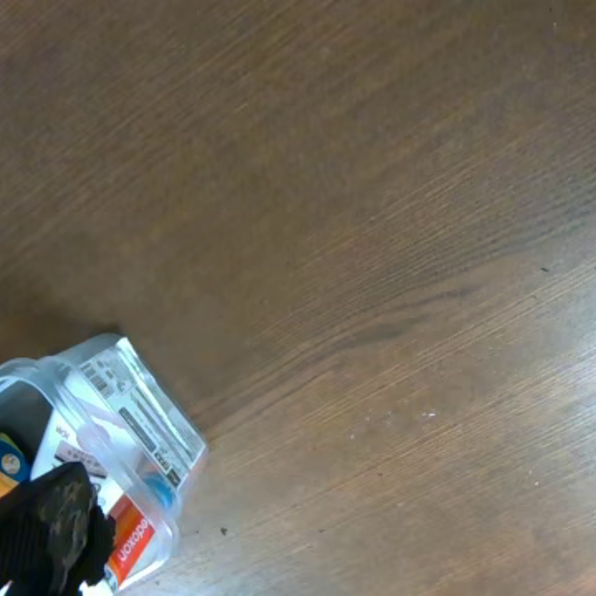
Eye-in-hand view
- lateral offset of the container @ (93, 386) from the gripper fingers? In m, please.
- left 0.143 metres
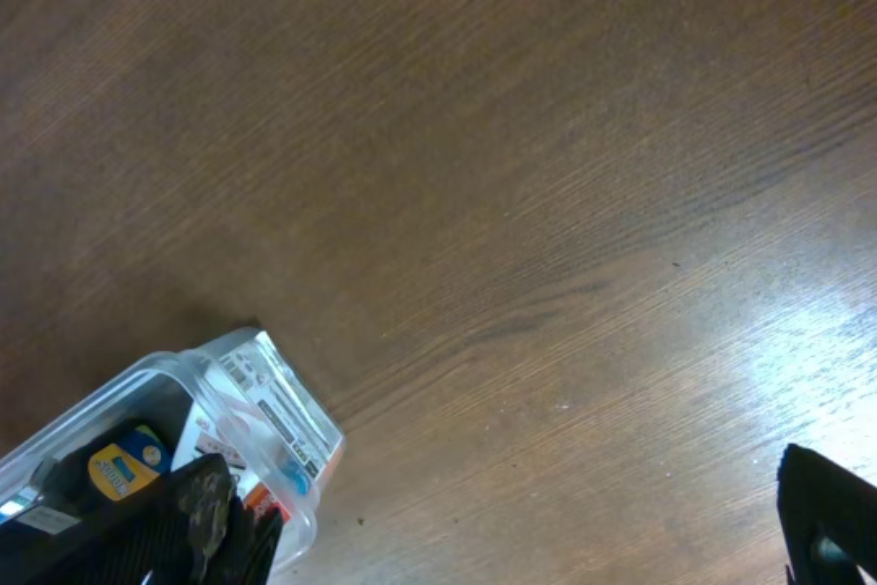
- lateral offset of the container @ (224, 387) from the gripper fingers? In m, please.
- left 0.144 metres
